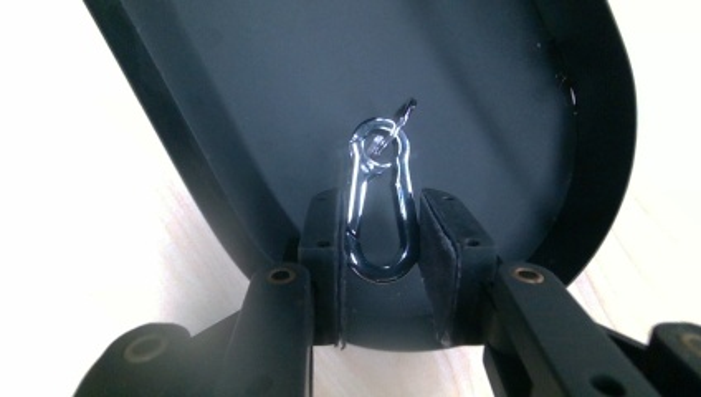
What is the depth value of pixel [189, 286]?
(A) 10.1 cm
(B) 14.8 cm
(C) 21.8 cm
(B) 14.8 cm
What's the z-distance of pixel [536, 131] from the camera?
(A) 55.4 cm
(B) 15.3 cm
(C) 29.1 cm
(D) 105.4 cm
(B) 15.3 cm
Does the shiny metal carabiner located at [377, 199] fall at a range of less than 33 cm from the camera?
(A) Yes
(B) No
(A) Yes
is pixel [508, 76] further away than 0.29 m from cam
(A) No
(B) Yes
(A) No
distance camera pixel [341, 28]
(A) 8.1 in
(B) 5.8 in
(B) 5.8 in
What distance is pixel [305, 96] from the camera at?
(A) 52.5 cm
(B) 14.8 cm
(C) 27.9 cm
(B) 14.8 cm
